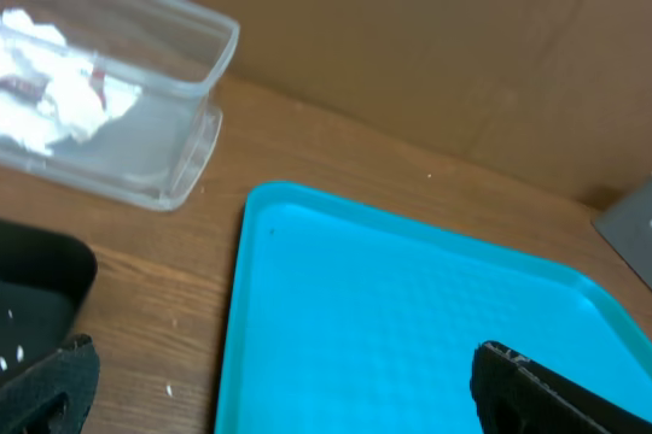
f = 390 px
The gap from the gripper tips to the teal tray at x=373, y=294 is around 0.232 meters.
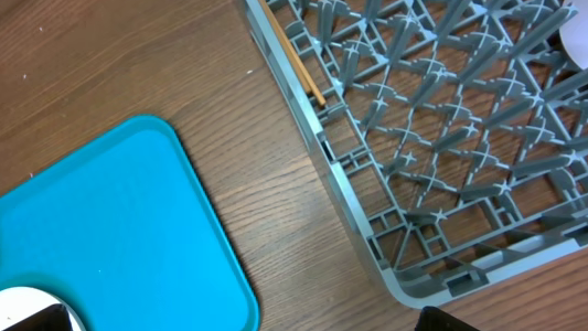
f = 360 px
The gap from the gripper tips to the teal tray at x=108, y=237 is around 0.395 meters.
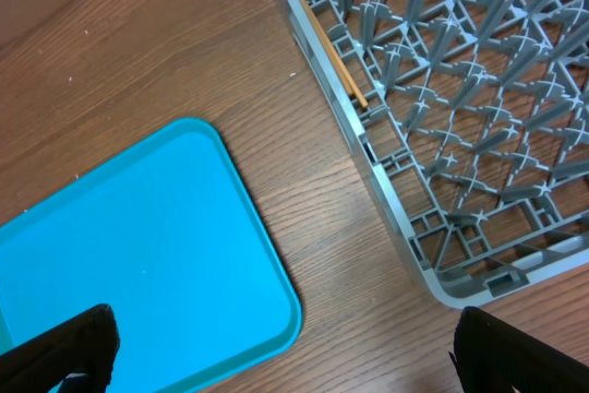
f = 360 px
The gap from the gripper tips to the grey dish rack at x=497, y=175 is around 0.355 meters.
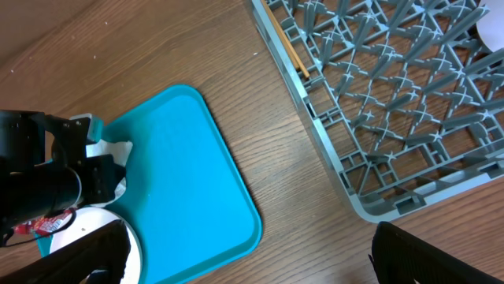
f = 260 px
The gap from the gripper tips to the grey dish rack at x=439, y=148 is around 0.363 meters.
